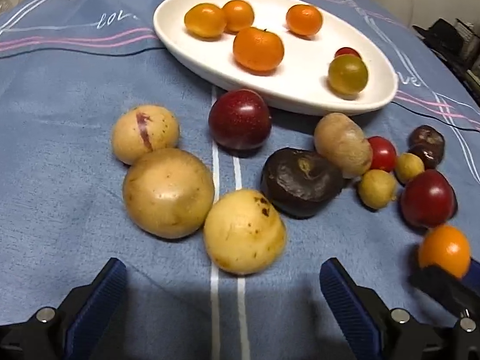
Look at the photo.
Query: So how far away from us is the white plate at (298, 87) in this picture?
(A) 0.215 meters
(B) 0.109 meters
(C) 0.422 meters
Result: A
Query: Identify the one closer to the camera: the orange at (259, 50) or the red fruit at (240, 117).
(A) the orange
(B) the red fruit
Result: B
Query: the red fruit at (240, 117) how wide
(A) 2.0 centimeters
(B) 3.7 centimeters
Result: B
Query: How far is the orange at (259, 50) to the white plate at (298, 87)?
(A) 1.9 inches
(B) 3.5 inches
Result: A
